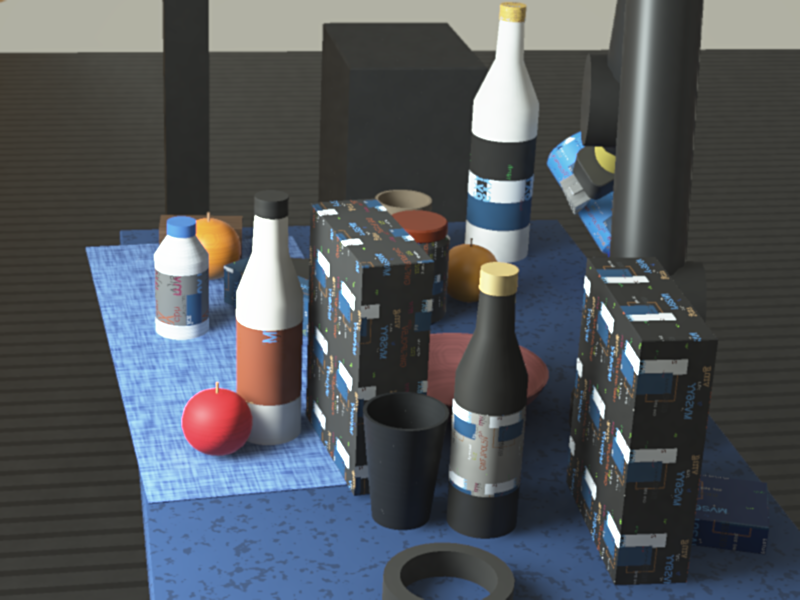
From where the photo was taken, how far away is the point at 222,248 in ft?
5.99

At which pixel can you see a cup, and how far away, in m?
(403, 456), 1.344 m

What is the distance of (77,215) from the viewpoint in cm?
446.0

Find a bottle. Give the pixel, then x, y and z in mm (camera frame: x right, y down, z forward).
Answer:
(503, 147), at (119, -176, 1897)

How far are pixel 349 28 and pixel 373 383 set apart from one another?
6.830 ft

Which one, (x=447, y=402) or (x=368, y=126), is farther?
(x=368, y=126)

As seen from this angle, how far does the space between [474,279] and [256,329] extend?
0.40m

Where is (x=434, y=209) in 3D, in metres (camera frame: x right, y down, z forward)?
(0.068, -0.178, 3.230)

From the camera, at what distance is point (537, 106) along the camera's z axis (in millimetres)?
1903

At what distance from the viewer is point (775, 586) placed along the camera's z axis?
1325 mm

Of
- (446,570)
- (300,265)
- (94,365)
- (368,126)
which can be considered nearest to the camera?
(446,570)

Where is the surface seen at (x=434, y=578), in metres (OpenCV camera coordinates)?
(0.028, 0.223, 1.315)

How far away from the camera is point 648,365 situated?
48.83 inches

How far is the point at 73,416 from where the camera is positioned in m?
3.38

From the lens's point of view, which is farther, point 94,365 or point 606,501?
point 94,365

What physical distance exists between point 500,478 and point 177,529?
271 millimetres

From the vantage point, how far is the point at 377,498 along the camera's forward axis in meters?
1.38

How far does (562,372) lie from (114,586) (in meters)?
1.37

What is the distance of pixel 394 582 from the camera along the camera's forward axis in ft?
4.14
